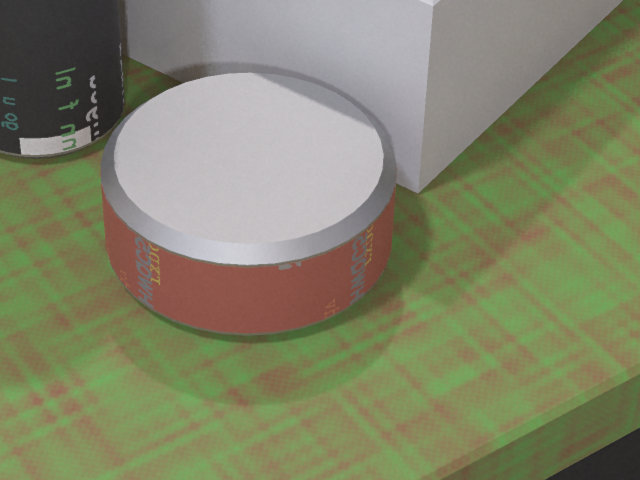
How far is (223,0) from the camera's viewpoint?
0.55m

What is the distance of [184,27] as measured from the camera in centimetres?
57.0

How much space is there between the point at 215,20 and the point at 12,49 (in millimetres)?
70

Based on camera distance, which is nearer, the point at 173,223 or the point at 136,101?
the point at 173,223

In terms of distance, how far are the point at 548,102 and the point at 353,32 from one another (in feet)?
0.29

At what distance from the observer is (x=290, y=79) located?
0.53 meters

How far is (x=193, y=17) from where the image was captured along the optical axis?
0.56 metres

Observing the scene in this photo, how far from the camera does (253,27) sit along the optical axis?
1.806 feet

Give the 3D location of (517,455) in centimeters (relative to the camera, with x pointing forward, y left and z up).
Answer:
(48.2, -5.4, -5.9)

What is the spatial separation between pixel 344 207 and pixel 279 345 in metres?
0.04

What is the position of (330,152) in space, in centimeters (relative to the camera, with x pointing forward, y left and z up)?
(50.7, -0.3, 2.5)

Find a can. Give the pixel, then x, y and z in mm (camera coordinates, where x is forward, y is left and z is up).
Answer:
(248, 203), at (489, 20, 10)

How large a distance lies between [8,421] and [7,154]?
109mm

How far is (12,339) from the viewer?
0.50m

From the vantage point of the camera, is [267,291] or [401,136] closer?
[267,291]

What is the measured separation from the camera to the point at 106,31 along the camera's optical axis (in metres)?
0.54

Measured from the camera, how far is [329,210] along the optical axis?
488mm
